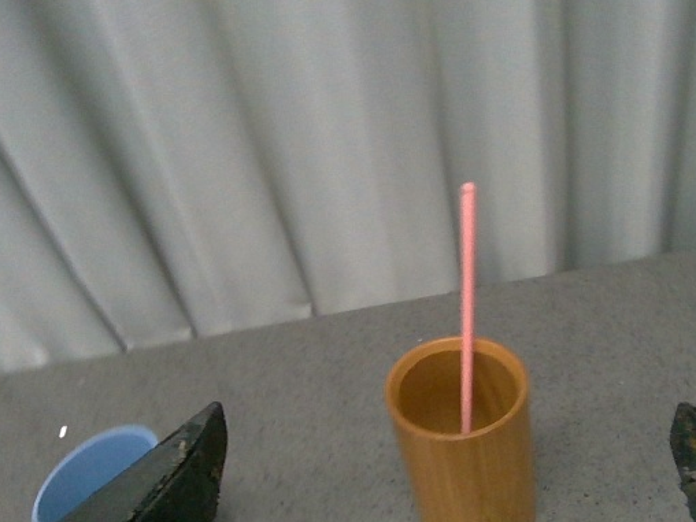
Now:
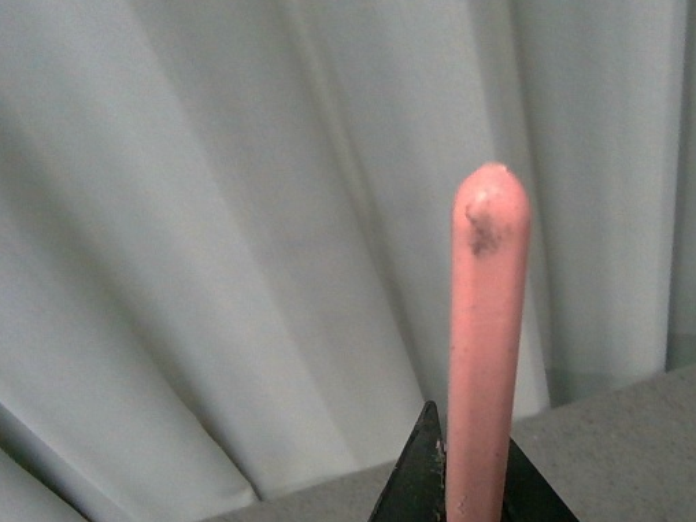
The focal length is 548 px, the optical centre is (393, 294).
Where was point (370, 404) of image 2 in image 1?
[417, 233]
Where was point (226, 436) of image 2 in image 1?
[301, 252]
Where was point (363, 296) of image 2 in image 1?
[425, 136]
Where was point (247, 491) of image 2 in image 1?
[307, 304]
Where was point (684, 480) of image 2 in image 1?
[654, 311]
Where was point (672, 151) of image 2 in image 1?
[668, 47]
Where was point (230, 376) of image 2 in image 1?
[316, 194]
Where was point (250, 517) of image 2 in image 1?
[309, 321]
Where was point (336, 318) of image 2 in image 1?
[404, 146]
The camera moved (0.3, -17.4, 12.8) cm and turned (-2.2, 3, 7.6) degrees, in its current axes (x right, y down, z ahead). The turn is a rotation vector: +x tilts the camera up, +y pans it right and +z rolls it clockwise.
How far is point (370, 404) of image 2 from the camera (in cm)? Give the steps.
Match in image 1: (417, 233)
Lens distortion: small
With the camera's turn undone = (417, 233) rotated by (2.2, -3, -7.6) degrees = (379, 211)
Parallax in y = 211 - 404 = -193 px
Pixels from centre = 211 - 294 = -83 px
Depth = (focal length × move down - pixels from centre × move ahead) / parallax = (548 × (-17.4) - (-83) × 12.8) / (-193) = (-9535.2 - (-1062.4)) / (-193) = -8472.8 / (-193) = 43.9 cm
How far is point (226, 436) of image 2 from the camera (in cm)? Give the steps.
Match in image 1: (301, 252)
Lens distortion: small
With the camera's turn undone = (301, 252) rotated by (2.2, -3, -7.6) degrees = (265, 245)
Parallax in y = 245 - 436 = -191 px
Pixels from centre = 245 - 294 = -49 px
Depth = (focal length × move down - pixels from centre × move ahead) / parallax = (548 × (-17.4) - (-49) × 12.8) / (-191) = (-9535.2 - (-627.2)) / (-191) = -8908 / (-191) = 46.6 cm
